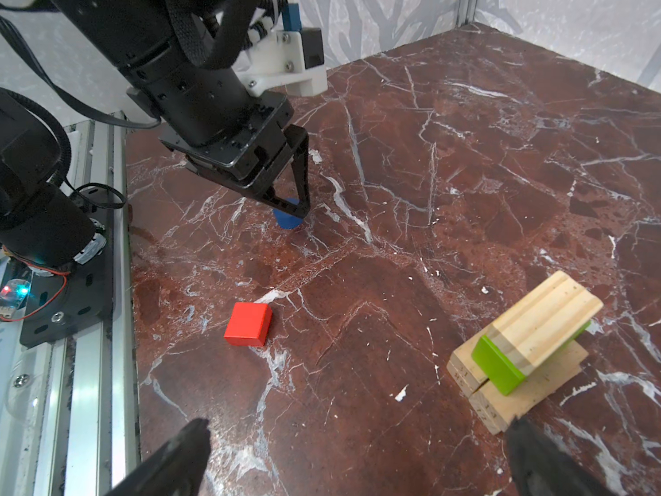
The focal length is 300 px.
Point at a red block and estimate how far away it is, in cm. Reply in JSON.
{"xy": [248, 324], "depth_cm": 24.6}
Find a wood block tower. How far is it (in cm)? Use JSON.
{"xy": [526, 353], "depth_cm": 15.7}
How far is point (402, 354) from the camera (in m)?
0.237
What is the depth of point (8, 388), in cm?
24.3
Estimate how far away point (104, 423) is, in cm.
22.5
